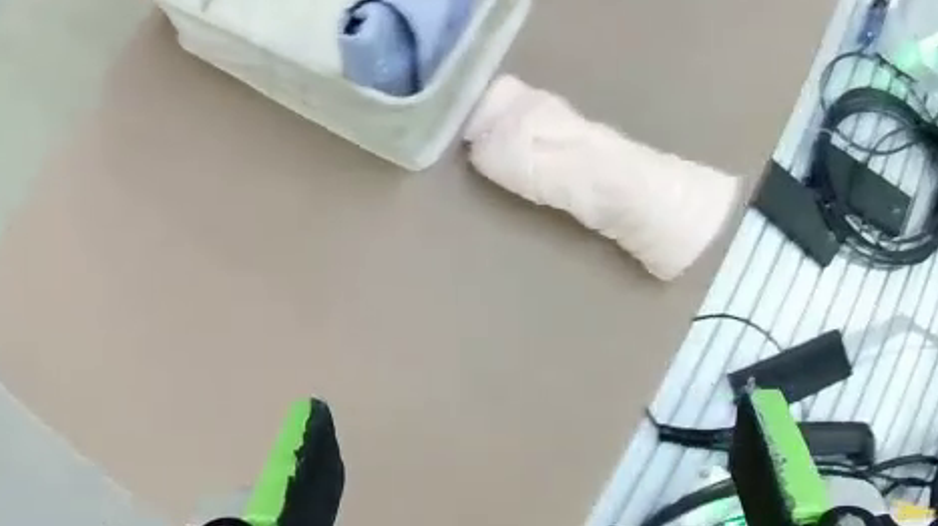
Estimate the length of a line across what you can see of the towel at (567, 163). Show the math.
Actual size ~ 22.2 cm
Endpoints: (473, 116), (716, 237)
Size in pixels = sqrt((716 - 473)**2 + (237 - 116)**2) = 271 px
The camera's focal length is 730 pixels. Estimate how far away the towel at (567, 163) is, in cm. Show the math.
Distance from the camera = focal length * actual size / size in pixels = 730 * 22.2 / 271 = 59.8 cm
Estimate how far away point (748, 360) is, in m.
0.784
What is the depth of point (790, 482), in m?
0.107
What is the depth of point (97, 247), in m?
0.582
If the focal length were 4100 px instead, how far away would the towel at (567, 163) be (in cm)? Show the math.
Distance from the camera = focal length * actual size / size in pixels = 4100 * 22.2 / 271 = 335.9 cm
